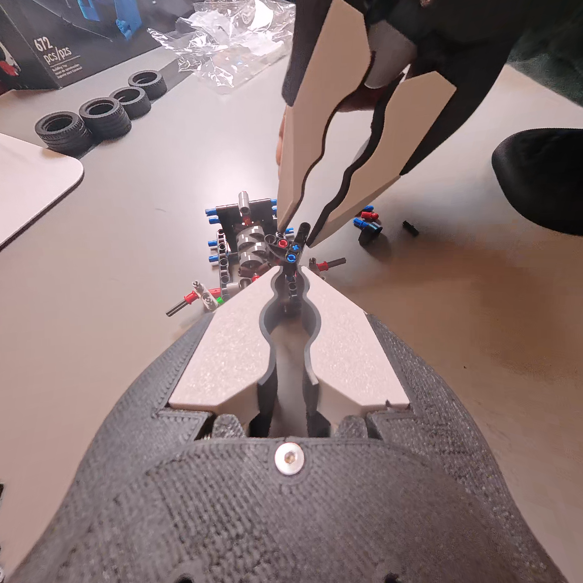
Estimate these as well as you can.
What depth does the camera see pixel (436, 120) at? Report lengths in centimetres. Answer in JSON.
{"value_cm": 11.8}
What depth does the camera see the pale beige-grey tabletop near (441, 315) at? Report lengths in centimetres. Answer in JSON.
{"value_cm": 17.9}
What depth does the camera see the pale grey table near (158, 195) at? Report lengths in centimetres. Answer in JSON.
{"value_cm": 23.7}
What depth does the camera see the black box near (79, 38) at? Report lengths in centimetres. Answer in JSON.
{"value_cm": 31.2}
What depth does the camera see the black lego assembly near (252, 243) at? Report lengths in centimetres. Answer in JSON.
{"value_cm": 15.9}
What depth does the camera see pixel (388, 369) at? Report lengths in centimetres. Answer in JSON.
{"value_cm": 7.4}
